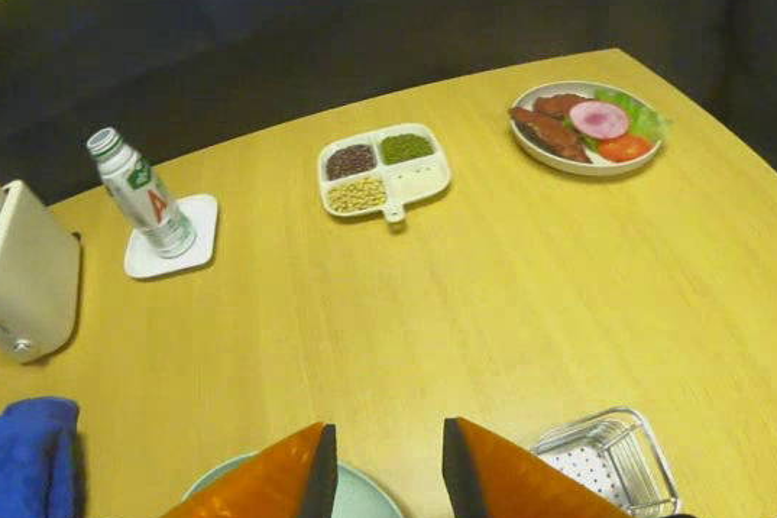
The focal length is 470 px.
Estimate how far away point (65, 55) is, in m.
0.525
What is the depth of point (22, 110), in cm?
56.3
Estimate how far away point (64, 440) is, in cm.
34.7
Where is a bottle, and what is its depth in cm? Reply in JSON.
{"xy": [129, 177], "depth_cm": 46.2}
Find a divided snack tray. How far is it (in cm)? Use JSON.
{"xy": [413, 180], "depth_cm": 57.9}
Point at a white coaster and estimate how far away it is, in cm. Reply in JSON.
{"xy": [142, 264], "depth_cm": 55.7}
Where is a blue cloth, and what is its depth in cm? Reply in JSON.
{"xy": [20, 462], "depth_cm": 29.5}
